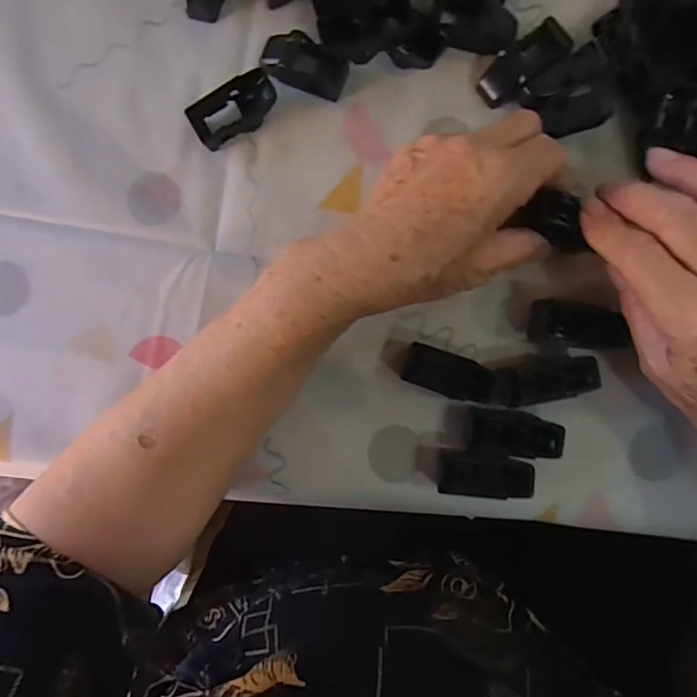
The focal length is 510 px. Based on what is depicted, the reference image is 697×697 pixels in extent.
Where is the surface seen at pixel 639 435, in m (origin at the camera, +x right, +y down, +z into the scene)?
(0.163, 0.049, 0.286)

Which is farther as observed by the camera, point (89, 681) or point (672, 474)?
point (672, 474)

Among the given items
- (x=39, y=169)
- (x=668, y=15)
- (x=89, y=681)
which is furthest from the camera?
(x=39, y=169)

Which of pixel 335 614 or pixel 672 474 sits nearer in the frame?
pixel 672 474

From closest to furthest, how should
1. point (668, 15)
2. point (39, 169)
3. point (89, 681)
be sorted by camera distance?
point (89, 681) → point (668, 15) → point (39, 169)

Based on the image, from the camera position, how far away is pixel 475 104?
294 mm

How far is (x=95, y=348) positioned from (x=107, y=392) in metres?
0.027

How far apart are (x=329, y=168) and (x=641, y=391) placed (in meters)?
0.216

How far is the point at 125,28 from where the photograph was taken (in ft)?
0.985

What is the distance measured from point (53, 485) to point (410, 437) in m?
0.182

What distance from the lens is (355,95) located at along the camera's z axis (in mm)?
297

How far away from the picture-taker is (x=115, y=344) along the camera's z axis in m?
0.297

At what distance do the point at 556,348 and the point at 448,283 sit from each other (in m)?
0.086

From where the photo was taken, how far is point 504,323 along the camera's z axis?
0.960 ft

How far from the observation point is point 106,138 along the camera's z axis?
300mm

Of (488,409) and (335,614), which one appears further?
(335,614)

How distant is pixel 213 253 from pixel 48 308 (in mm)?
103

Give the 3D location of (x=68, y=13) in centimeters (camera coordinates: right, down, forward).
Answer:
(-16.5, -19.7, 30.0)

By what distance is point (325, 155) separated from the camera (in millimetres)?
298

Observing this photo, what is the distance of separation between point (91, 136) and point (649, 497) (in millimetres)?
384

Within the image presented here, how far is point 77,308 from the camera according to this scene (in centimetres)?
29.8

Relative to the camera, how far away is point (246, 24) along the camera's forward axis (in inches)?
11.87

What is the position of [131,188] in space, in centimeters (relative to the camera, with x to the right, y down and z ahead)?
(-12.7, -9.4, 30.0)
